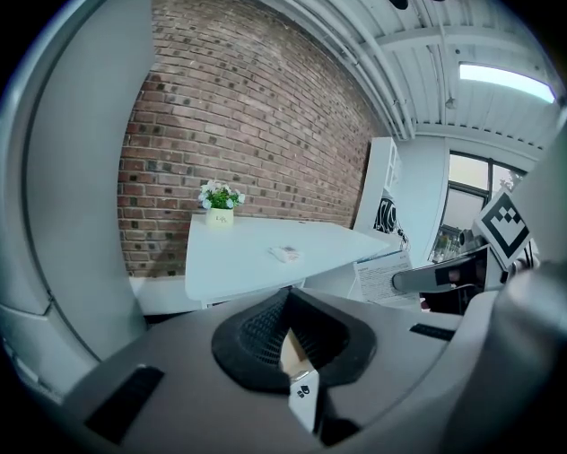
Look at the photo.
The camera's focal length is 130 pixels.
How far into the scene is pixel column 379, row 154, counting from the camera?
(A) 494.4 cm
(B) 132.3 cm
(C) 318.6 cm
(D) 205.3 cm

(B)

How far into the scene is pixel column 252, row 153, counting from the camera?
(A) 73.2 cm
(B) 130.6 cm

(A)

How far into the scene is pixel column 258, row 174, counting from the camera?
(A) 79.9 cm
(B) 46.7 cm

(A)

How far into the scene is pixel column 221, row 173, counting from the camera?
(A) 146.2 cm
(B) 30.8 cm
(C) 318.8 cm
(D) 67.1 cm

(D)

